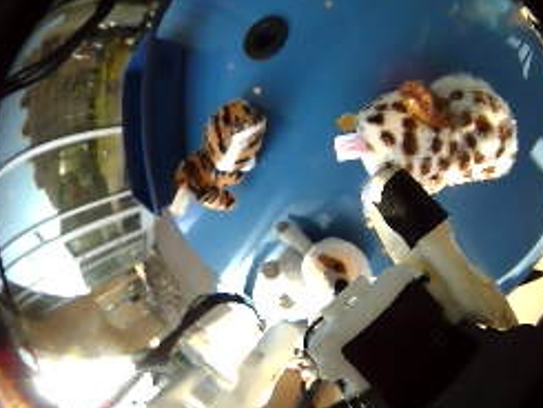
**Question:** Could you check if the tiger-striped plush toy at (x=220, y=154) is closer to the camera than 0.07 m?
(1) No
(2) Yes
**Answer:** 1

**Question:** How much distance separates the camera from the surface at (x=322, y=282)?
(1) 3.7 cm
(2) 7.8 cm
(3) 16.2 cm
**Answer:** 3

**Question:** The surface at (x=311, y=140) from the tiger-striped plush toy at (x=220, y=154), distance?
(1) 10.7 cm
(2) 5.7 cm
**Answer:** 1

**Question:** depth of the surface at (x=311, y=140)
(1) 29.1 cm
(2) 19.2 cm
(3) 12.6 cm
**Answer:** 2

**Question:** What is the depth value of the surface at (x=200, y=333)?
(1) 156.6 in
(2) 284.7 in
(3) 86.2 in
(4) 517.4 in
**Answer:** 1

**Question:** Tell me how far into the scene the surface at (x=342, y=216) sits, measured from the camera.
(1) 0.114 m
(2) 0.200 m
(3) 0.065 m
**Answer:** 2

